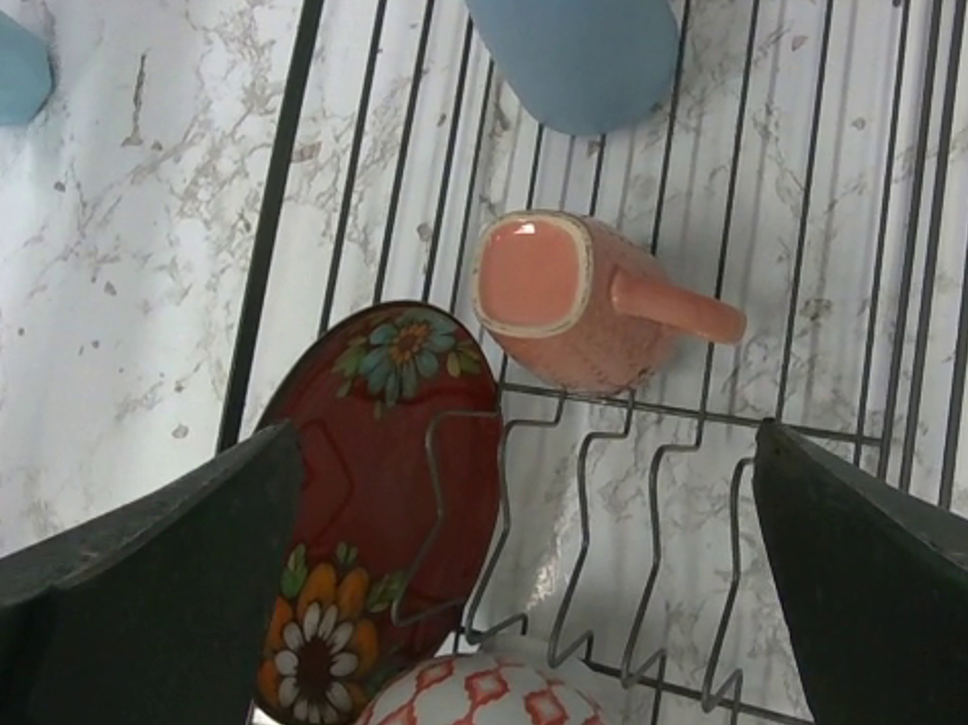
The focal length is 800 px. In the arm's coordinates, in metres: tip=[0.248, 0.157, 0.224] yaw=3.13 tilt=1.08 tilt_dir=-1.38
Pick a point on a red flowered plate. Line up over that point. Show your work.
Red flowered plate: at (400, 371)
Going straight down, the gripper lands at: (701, 464)
Gap right in the image ≈ -0.103 m
Gap up in the image ≈ 0.036 m
Image right, in the arm's axes = (cos(yaw), sin(yaw)) = (cos(3.13), sin(3.13)) = (-1.000, 0.012)
Image up, in the arm's axes = (-sin(yaw), cos(yaw)) = (-0.012, -1.000)
Move = gap right * image right + gap up * image up = -0.103 * (-1.000, 0.012) + 0.036 * (-0.012, -1.000) = (0.103, -0.037) m
Goal = tip + move = (0.248, 0.157) + (0.103, -0.037) = (0.351, 0.120) m
Distance to move = sqrt(0.103^2 + (-0.037)^2) = 0.109 m
Already lined up (within 0.02 m)? 0.109 >= 0.02, so no
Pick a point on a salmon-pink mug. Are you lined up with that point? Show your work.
Salmon-pink mug: at (582, 306)
Going straight down, the gripper lands at: (701, 464)
Gap right in the image ≈ -0.019 m
Gap up in the image ≈ 0.048 m
Image right, in the arm's axes = (cos(yaw), sin(yaw)) = (cos(3.13), sin(3.13)) = (-1.000, 0.012)
Image up, in the arm's axes = (-sin(yaw), cos(yaw)) = (-0.012, -1.000)
Move = gap right * image right + gap up * image up = -0.019 * (-1.000, 0.012) + 0.048 * (-0.012, -1.000) = (0.018, -0.048) m
Goal = tip + move = (0.248, 0.157) + (0.018, -0.048) = (0.266, 0.109) m
Distance to move = sqrt(0.018^2 + (-0.048)^2) = 0.051 m
Lined up (within 0.02 m)? 0.051 >= 0.02, so no
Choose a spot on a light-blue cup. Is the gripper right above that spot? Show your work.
Light-blue cup: at (567, 5)
Going straight down, the gripper lands at: (701, 464)
Gap right in the image ≈ -0.021 m
Gap up in the image ≈ 0.152 m
Image right, in the arm's axes = (cos(yaw), sin(yaw)) = (cos(3.13), sin(3.13)) = (-1.000, 0.012)
Image up, in the arm's axes = (-sin(yaw), cos(yaw)) = (-0.012, -1.000)
Move = gap right * image right + gap up * image up = -0.021 * (-1.000, 0.012) + 0.152 * (-0.012, -1.000) = (0.019, -0.152) m
Goal = tip + move = (0.248, 0.157) + (0.019, -0.152) = (0.267, 0.005) m
Distance to move = sqrt(0.019^2 + (-0.152)^2) = 0.153 m
Lined up (within 0.02 m)? 0.153 >= 0.02, so no
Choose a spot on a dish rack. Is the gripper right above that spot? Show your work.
Dish rack: at (805, 183)
Going straight down, the gripper lands at: (701, 464)
Gap right in the image ≈ 0.051 m
Gap up in the image ≈ 0.120 m
Image right, in the arm's axes = (cos(yaw), sin(yaw)) = (cos(3.13), sin(3.13)) = (-1.000, 0.012)
Image up, in the arm's axes = (-sin(yaw), cos(yaw)) = (-0.012, -1.000)
Move = gap right * image right + gap up * image up = 0.051 * (-1.000, 0.012) + 0.120 * (-0.012, -1.000) = (-0.052, -0.119) m
Goal = tip + move = (0.248, 0.157) + (-0.052, -0.119) = (0.196, 0.038) m
Distance to move = sqrt((-0.052)^2 + (-0.119)^2) = 0.130 m
Lined up (within 0.02 m)? 0.130 >= 0.02, so no
